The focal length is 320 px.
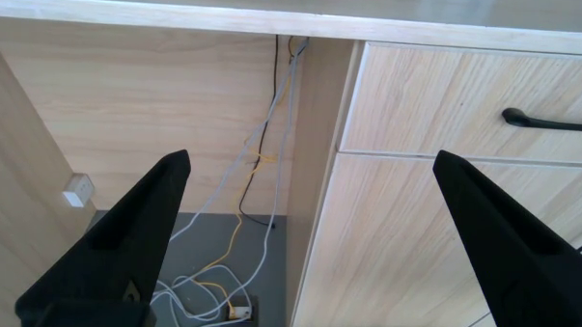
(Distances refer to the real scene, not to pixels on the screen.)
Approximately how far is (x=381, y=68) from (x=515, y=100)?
0.340ft

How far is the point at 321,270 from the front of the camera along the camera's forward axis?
462 millimetres

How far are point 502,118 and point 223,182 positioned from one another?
3.347 ft

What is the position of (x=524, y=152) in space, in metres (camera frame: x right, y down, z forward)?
(0.194, -0.009, 0.267)

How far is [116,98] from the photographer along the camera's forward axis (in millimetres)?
926

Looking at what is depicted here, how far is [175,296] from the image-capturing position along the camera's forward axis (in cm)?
108.3

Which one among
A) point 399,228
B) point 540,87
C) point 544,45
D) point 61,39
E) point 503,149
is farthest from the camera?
point 61,39

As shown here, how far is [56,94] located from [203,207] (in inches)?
24.22

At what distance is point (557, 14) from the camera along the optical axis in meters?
0.215

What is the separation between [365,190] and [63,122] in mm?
1034

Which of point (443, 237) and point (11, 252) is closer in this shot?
point (443, 237)

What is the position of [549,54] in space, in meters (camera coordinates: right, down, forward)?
(0.161, -0.068, 0.202)

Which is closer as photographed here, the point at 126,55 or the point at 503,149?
the point at 503,149

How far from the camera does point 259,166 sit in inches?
43.66

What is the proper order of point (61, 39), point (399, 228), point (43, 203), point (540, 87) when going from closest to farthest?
point (540, 87)
point (399, 228)
point (61, 39)
point (43, 203)

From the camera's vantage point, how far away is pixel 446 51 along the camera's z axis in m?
0.199

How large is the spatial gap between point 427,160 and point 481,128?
5.0cm

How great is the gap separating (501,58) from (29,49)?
103.0 cm

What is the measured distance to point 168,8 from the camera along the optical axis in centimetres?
20.0

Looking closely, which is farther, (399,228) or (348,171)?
(399,228)

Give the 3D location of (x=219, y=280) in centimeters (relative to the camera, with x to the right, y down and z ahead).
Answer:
(-25.3, 41.8, 113.1)

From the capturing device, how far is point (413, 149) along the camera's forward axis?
0.881ft

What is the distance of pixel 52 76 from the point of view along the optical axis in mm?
876
